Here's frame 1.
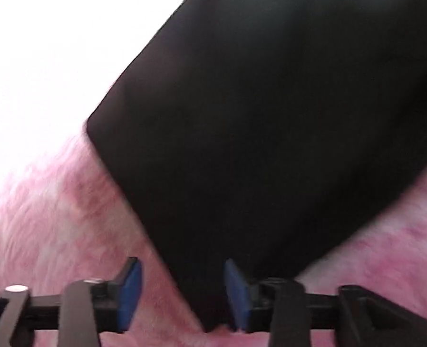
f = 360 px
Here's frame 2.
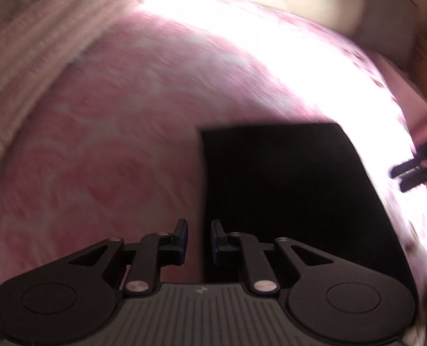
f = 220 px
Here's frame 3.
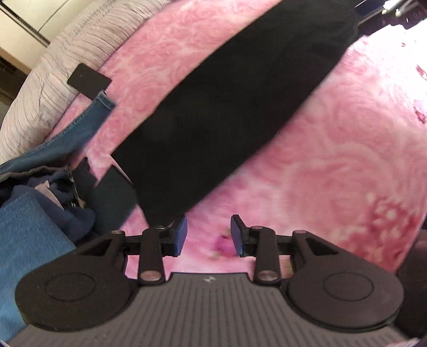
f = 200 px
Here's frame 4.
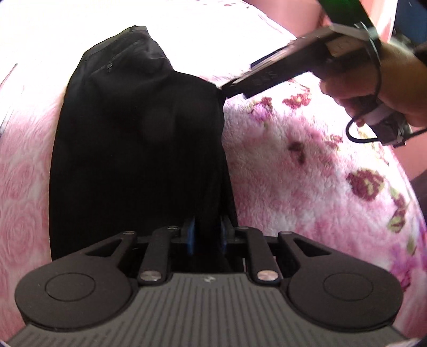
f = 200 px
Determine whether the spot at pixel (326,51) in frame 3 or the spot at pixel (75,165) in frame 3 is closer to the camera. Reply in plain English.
It looks like the spot at pixel (326,51) in frame 3 is nearer.
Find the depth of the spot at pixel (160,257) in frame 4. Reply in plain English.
About 0.073 meters.
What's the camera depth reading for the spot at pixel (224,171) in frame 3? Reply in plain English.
It's about 0.268 meters away.
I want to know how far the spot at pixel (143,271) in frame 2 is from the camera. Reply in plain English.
0.069 meters.
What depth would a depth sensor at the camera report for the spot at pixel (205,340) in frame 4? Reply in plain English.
0.039 meters from the camera.
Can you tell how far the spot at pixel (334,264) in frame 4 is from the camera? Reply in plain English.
Somewhere near 0.061 meters.
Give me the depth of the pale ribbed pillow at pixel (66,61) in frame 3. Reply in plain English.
Approximately 0.431 meters.
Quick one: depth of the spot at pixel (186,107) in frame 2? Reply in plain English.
Roughly 0.321 meters from the viewpoint.
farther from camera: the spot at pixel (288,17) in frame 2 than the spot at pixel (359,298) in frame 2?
yes
